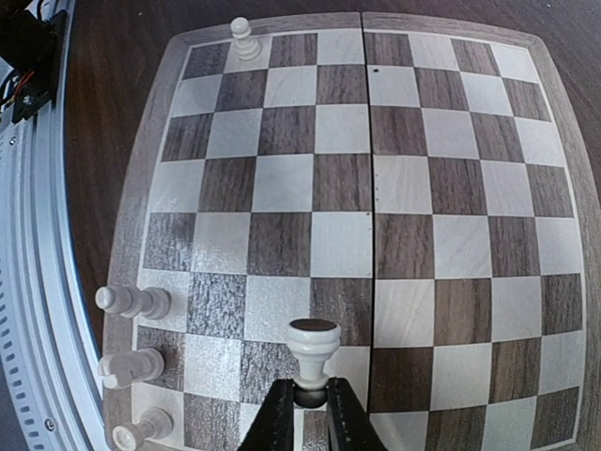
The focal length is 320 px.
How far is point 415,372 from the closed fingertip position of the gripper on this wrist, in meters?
0.059

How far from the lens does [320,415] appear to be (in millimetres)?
124

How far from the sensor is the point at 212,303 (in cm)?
14.4

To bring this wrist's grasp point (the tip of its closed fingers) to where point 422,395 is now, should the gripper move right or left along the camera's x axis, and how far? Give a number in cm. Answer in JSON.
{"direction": "right", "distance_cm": 5.0}

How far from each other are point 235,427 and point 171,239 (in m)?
0.099

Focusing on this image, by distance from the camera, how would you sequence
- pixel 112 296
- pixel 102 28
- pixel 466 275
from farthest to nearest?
1. pixel 102 28
2. pixel 466 275
3. pixel 112 296

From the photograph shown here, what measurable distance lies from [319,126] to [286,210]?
0.049m

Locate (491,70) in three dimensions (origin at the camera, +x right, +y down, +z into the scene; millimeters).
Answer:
(118, -96, 162)

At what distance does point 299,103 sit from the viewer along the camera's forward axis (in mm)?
168

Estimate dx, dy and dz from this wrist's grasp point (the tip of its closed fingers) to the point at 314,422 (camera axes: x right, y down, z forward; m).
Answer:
(0.002, 0.035, 0.032)

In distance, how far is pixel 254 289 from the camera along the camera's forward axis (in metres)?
0.143

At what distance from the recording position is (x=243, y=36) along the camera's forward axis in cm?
16.4

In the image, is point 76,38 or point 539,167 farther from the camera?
point 76,38

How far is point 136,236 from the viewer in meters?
0.159

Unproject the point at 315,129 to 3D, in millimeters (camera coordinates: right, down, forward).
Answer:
(6, -49, 162)

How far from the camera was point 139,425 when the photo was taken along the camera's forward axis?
4.46 inches

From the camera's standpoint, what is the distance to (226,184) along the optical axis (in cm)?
16.0

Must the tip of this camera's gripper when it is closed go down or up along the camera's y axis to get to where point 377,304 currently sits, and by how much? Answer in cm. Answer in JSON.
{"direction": "up", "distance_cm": 1.8}

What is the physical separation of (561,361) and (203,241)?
7.66 inches

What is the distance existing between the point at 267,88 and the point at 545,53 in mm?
202

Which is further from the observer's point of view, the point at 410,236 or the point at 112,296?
the point at 410,236

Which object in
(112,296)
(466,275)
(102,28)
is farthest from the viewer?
(102,28)

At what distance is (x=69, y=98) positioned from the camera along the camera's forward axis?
23.8 centimetres

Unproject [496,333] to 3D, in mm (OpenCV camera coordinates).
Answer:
(89, 51, 124)

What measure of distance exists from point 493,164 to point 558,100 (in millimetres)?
84

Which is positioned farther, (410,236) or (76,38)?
(76,38)

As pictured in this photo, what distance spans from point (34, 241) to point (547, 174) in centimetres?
36.7
